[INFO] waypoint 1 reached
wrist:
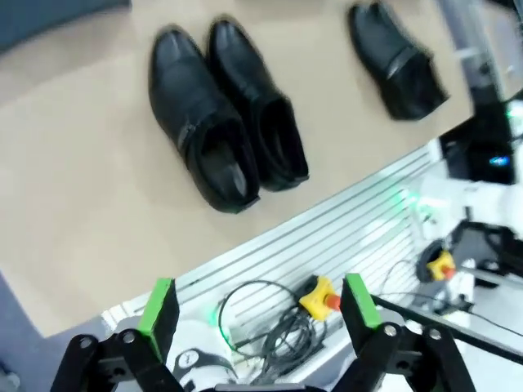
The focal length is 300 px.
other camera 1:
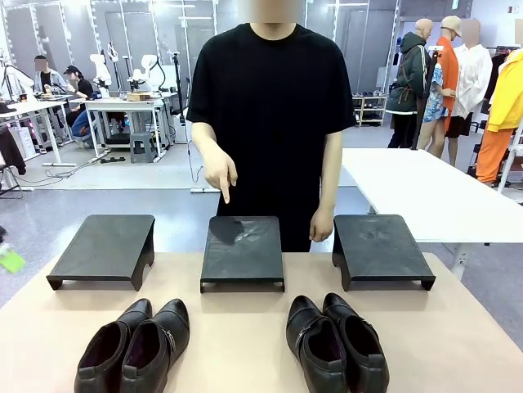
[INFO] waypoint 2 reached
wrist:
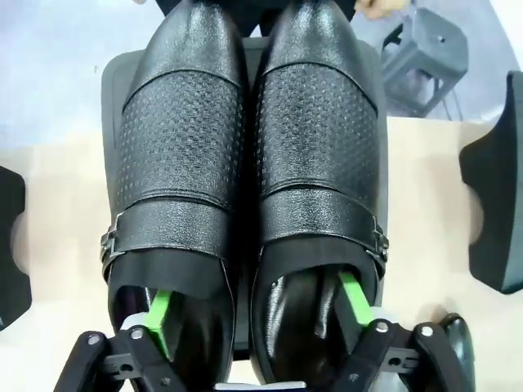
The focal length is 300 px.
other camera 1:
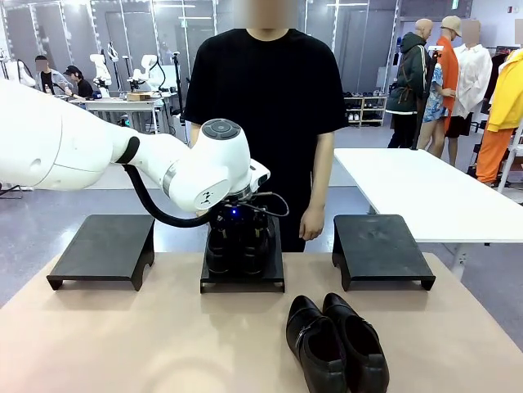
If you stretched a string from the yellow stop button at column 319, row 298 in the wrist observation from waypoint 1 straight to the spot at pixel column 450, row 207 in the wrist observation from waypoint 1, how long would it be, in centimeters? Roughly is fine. 47cm.
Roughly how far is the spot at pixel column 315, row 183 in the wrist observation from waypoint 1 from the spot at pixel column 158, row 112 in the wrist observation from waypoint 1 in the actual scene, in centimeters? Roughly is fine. 28cm.
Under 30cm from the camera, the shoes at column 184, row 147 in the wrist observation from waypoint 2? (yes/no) Yes.
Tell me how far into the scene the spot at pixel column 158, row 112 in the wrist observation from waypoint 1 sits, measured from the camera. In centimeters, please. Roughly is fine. 35cm.
